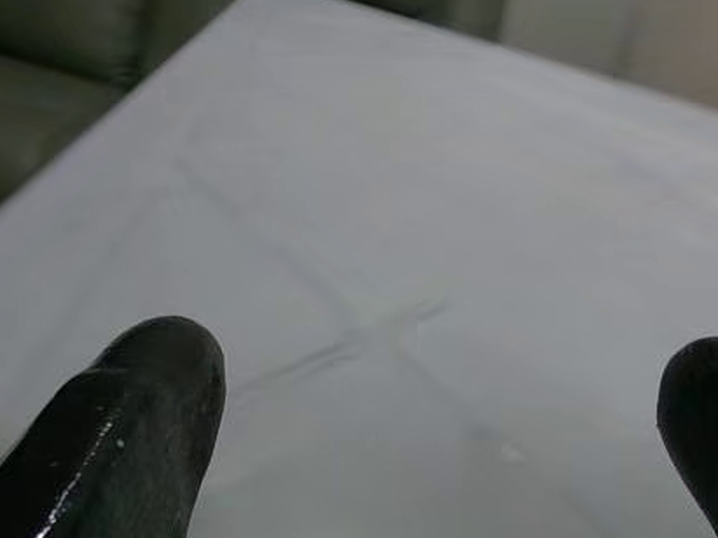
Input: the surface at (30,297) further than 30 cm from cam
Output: no
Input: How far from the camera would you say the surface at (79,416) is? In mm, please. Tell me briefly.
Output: The surface at (79,416) appears at a camera distance of 69 mm.
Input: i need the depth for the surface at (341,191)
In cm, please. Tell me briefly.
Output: The camera is separated from the surface at (341,191) by 27.8 cm.
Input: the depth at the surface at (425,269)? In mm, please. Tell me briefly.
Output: The distance between the lens and the surface at (425,269) is 234 mm.
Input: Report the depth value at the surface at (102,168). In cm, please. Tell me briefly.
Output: The camera sees the surface at (102,168) at a depth of 23.8 cm.
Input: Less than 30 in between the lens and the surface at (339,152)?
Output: yes
